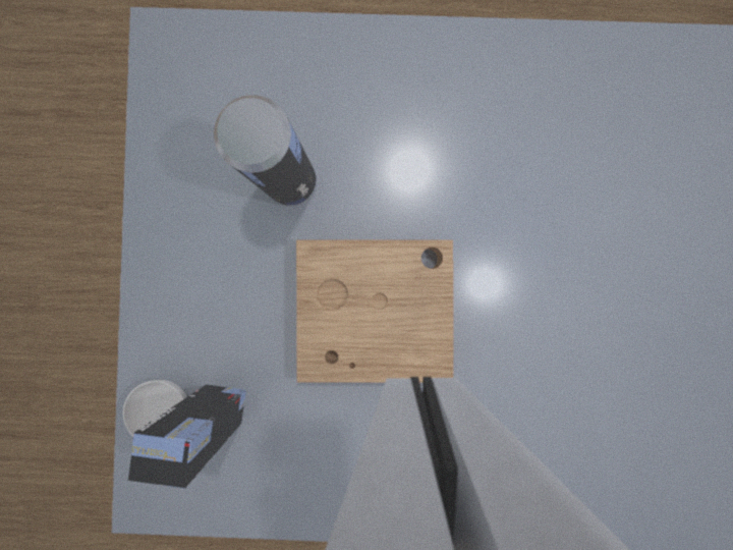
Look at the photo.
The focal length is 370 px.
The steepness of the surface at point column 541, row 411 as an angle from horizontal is 0 degrees.
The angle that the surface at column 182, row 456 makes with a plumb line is 89 degrees.
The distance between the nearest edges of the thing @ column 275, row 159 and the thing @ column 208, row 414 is 8 in.
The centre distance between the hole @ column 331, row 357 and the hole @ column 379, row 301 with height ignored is 3 in.
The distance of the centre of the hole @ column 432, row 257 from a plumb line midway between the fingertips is 3 in.
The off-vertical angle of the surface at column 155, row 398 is 90 degrees.
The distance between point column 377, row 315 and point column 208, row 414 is 7 in.
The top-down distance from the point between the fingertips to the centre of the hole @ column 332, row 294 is 2 in.
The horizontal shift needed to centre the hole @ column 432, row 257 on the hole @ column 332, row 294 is 4 in.
